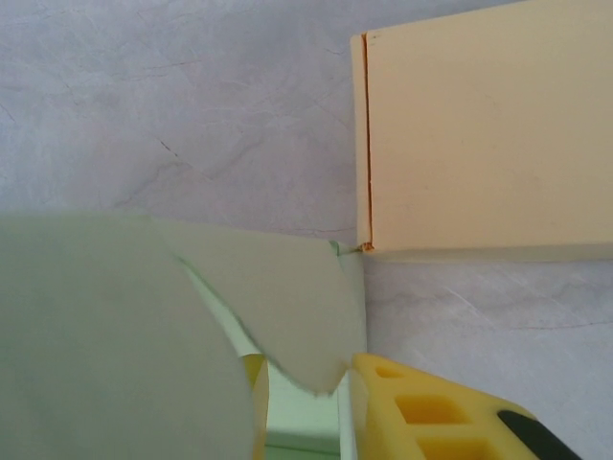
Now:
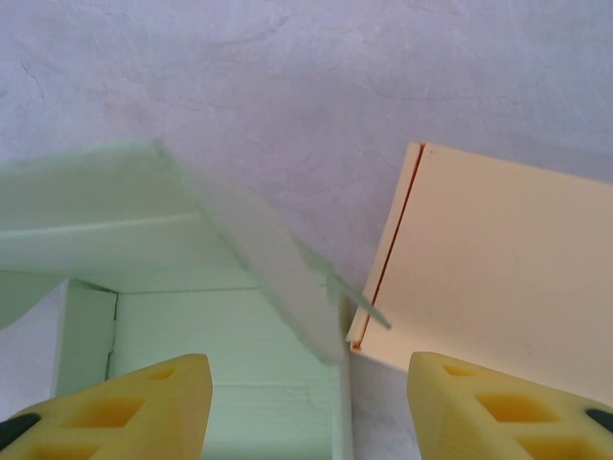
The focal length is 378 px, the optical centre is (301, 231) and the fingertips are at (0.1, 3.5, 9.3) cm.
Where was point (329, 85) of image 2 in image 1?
[284, 2]
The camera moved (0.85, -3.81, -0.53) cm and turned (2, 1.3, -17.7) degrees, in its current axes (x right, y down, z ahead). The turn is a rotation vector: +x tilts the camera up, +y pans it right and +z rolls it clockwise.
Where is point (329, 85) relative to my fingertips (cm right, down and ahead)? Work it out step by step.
Same point in image 1: (284, 2)
Lens distortion: small
Corrected for the turn = (284, 2) rotated by (-2, -1.3, 17.7) degrees = (343, 24)
Shift in y = 24 - 85 = -61 px
Pixels from centre = 24 - 231 = -207 px
Depth = (focal length * move down - pixels from centre * move ahead) / shift = (378 * (-3.81) - (-207) * (-0.53)) / (-61) = (-1440.18 - 109.71) / (-61) = -1549.89 / (-61) = 25.4 cm
Right of the camera = (x - centre x) * depth / focal length = (329 - 301) * 25.4 / 378 = 1.9 cm
Down from the camera = (y - centre y) * depth / focal length = (85 - 231) * 25.4 / 378 = -9.8 cm
Offset = (right, down, depth) - fingertips = (1.9, -9.8, 25.4) - (0.1, 3.5, 9.3) = (1.8, -13.3, 16.1) cm
Between the fingers? no
